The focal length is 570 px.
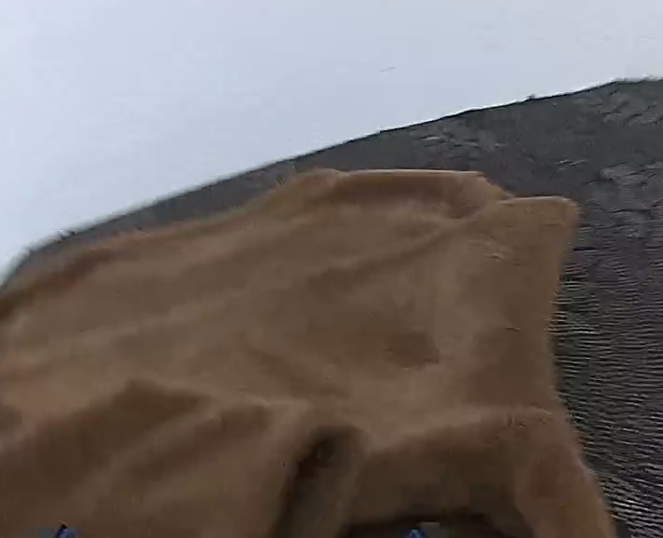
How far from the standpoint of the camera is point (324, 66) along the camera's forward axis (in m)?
0.515

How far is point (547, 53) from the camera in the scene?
0.471m

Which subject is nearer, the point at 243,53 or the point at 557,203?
the point at 557,203

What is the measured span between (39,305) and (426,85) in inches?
15.43

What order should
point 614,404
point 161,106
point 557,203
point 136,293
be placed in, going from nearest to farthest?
point 614,404 < point 557,203 < point 136,293 < point 161,106

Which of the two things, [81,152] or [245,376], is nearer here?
[245,376]

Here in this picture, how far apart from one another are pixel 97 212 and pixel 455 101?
16.65 inches

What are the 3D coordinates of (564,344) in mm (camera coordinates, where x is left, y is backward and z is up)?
(-105, -242, -30)

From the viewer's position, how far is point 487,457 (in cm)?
15.7

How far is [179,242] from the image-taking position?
429mm

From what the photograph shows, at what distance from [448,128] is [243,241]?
217 millimetres

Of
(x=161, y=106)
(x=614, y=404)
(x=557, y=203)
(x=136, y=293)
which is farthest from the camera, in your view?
(x=161, y=106)

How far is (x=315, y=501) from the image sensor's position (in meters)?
0.167

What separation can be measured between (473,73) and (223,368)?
37.2 centimetres

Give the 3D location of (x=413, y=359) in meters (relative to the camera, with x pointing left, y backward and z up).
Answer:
(-0.034, -0.234, -0.037)

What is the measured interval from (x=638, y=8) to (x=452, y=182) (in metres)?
0.287

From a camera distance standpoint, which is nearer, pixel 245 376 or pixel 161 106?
pixel 245 376

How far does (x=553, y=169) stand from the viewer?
0.376m

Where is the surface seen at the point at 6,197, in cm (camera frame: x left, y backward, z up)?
(40.6, -65.0, 10.5)

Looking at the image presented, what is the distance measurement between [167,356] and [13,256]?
0.553 metres

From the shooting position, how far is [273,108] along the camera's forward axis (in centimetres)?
54.7

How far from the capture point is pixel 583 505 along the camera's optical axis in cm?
13.7

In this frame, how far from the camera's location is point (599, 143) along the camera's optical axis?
38.7cm
